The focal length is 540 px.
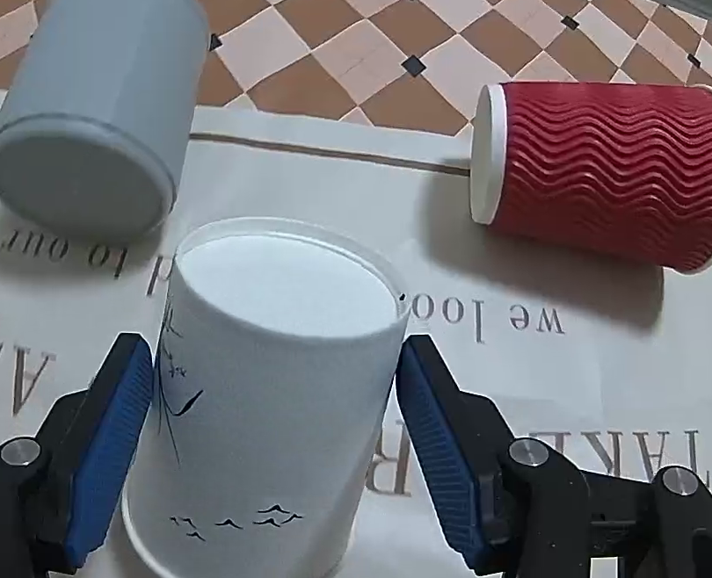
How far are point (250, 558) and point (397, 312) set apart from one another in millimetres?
62

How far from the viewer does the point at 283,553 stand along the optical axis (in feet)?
0.354

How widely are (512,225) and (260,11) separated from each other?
210mm

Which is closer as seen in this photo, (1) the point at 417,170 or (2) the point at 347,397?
(2) the point at 347,397

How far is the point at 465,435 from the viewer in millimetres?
86

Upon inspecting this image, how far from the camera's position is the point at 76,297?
0.672ft

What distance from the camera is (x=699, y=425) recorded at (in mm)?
211

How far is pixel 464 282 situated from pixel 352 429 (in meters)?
0.138

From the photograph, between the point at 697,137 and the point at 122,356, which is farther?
the point at 697,137

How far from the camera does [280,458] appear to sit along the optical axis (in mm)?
98

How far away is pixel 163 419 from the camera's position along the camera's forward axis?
10.5cm

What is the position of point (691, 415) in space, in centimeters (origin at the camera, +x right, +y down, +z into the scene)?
(15.7, 6.3, 21.3)

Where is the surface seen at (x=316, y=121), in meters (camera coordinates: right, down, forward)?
(-0.019, -0.084, 0.265)

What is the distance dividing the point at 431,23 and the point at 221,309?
29.4 cm

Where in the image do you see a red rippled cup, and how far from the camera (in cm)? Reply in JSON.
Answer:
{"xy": [611, 173], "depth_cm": 19.6}

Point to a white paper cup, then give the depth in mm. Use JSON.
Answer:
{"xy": [268, 401], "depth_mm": 95}

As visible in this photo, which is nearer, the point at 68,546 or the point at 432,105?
the point at 68,546

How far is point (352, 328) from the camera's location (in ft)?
0.318

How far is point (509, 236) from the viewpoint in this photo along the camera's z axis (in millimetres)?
246
